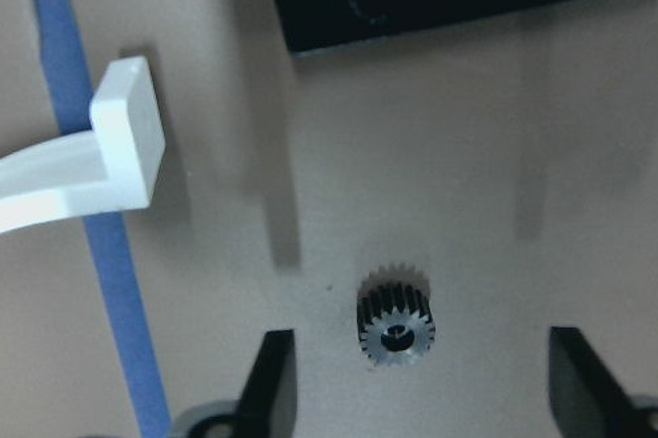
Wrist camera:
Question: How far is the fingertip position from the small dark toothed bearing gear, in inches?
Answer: About 0.5 in from the small dark toothed bearing gear.

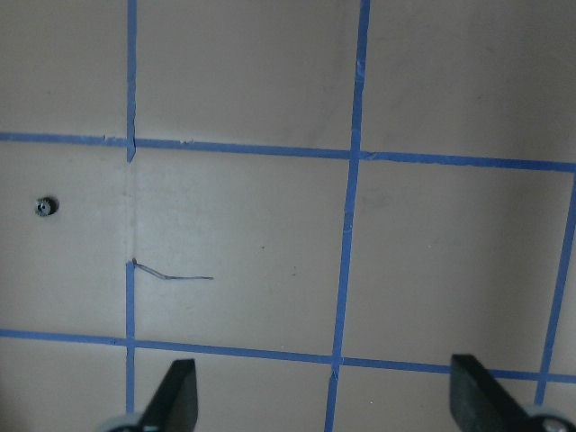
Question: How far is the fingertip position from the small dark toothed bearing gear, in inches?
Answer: About 17.2 in from the small dark toothed bearing gear.

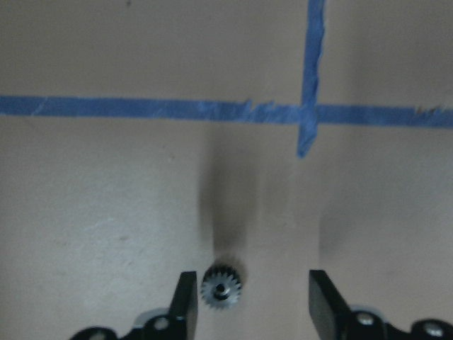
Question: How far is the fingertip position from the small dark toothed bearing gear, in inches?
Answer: About 0.9 in from the small dark toothed bearing gear.

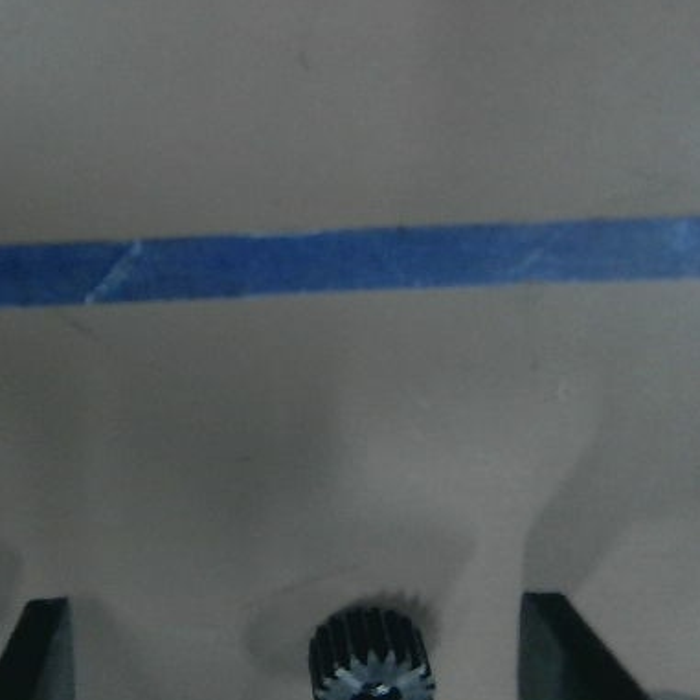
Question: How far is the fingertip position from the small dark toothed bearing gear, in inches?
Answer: About 0.7 in from the small dark toothed bearing gear.

